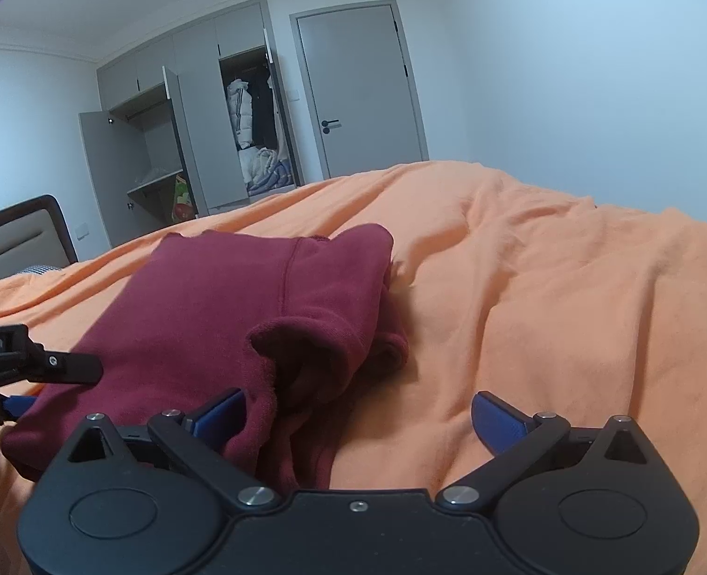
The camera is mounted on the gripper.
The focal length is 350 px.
I need to know if pixel (x=209, y=103) is closer than 5.1 ft to the camera. Write 1 for yes and 0 for no. Answer: 0
Find the depth of pixel (x=457, y=67). [feet] Just the number. Answer: 8
Distance from camera to pixel (x=234, y=142): does it exceed 10 ft? Write 1 for yes and 0 for no. Answer: 0
Pixel (x=349, y=163) from pixel (x=209, y=103), distance in feet? Just the number. Answer: 4
